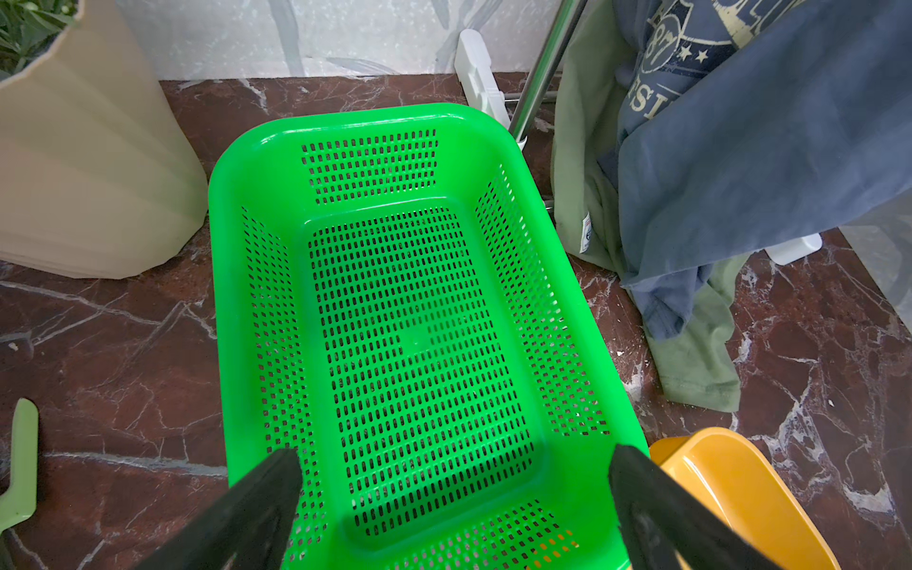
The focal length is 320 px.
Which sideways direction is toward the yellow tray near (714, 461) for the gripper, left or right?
right

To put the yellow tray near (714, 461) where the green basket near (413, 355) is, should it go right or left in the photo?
left

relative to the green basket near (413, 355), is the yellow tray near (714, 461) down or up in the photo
down

